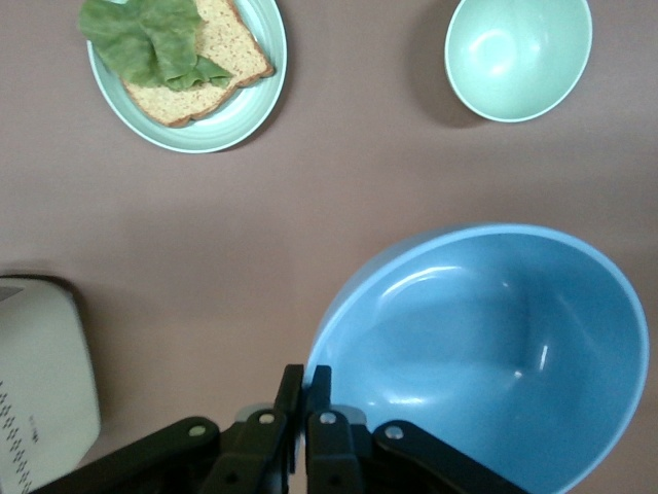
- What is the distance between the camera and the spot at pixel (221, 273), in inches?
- 19.3 inches
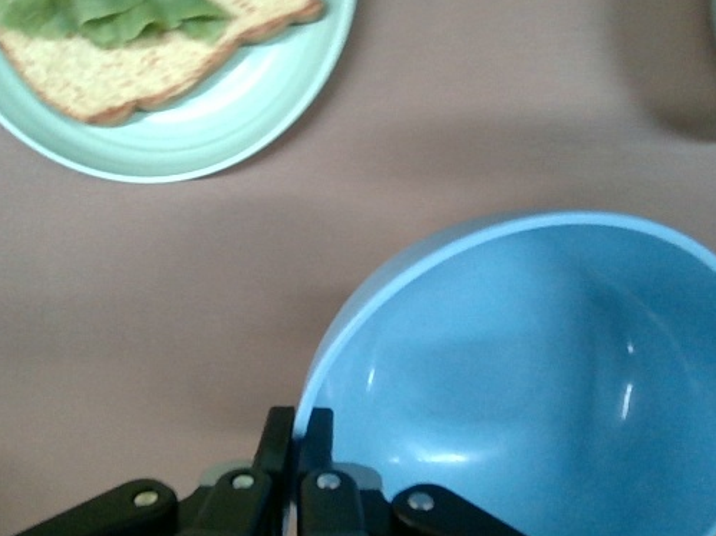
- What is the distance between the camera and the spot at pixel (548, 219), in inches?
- 5.1 inches
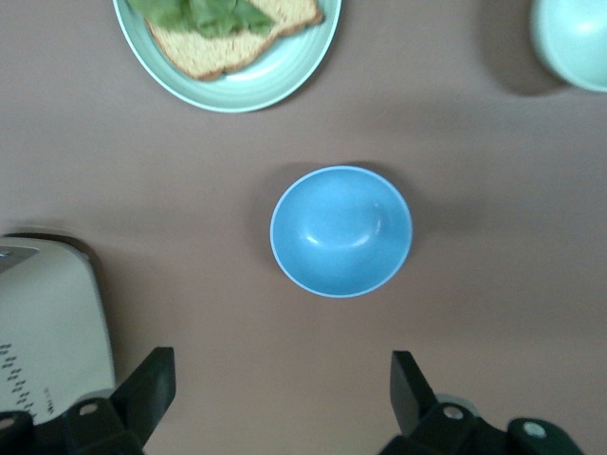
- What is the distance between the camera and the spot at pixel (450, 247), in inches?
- 16.0 inches
